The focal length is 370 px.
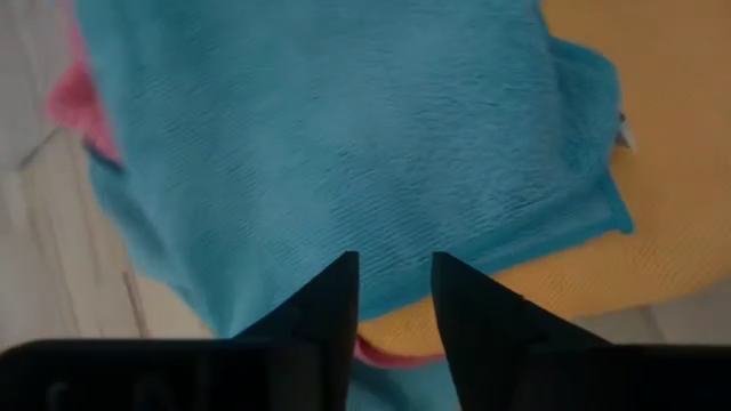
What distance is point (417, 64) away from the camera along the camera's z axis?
0.135 m

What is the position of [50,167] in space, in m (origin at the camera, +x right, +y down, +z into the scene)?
(-0.229, -0.030, 0.263)

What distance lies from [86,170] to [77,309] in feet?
0.315

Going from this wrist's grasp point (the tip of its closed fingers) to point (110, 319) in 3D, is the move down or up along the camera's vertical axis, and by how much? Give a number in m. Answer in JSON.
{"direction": "down", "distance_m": 0.053}

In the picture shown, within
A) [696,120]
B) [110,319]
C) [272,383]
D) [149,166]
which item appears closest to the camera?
[272,383]

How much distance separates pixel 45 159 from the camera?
26.6cm

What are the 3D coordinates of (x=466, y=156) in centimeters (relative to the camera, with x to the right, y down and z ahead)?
(3.5, -1.9, 13.1)

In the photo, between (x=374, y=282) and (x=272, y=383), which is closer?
(x=272, y=383)

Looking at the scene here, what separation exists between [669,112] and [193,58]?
0.188 metres

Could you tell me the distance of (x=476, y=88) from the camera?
12.9cm

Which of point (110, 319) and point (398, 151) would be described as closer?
point (398, 151)

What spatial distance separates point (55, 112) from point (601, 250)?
0.831 feet

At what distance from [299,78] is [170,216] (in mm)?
81

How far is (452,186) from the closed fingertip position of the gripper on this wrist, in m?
0.041

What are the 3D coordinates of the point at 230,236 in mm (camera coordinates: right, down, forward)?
(-59, 12, 157)

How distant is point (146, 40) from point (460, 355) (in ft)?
0.583

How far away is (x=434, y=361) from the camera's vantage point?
15.7 cm

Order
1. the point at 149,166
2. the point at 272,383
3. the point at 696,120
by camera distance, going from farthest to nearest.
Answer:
1. the point at 149,166
2. the point at 696,120
3. the point at 272,383

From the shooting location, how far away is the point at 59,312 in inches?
10.11

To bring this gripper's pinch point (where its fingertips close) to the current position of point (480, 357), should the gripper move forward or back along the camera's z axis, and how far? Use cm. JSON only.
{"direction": "back", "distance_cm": 3.2}

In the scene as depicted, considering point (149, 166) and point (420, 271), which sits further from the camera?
point (149, 166)

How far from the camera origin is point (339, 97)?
0.143 metres

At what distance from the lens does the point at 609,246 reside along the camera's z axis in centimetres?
13.6

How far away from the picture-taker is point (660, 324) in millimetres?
141

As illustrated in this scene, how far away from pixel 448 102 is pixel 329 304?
90 mm

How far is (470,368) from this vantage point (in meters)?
0.082

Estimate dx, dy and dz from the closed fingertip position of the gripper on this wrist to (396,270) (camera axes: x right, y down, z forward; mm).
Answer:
(1, 3, 28)
